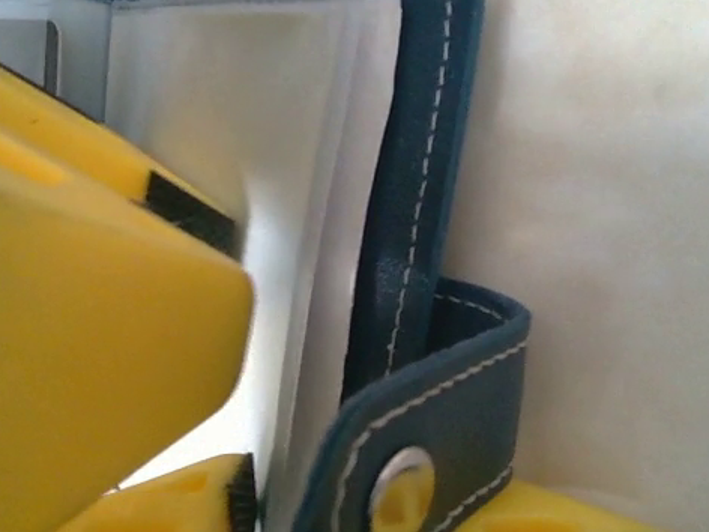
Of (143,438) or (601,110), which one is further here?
(601,110)

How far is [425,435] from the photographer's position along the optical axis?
60mm

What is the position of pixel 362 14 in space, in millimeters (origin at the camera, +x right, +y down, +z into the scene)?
(1, -35, 81)

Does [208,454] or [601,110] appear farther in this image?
[208,454]

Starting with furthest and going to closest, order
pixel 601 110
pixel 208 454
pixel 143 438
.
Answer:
pixel 208 454 > pixel 601 110 > pixel 143 438

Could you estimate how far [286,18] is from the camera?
3.43 inches

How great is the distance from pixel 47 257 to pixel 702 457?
8.0cm

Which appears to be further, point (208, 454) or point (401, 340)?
point (208, 454)

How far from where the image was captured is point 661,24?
7.3 cm

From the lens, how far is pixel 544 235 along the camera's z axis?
8.3 cm

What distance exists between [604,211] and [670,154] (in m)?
0.01

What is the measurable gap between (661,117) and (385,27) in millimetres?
37

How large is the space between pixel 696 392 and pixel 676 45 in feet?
0.14

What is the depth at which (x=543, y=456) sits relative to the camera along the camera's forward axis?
0.09 metres

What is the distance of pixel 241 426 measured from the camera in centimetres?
9.8

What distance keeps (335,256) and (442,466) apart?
0.03 meters

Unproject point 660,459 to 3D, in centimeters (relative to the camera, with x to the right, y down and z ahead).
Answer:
(4.0, 2.6, 8.0)

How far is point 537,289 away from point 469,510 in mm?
32

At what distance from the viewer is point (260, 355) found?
9.3 centimetres

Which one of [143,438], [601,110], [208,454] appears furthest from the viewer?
[208,454]

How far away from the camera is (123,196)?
3.43 inches

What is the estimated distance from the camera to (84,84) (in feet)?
0.35

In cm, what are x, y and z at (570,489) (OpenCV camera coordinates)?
(3.1, 3.2, 8.6)
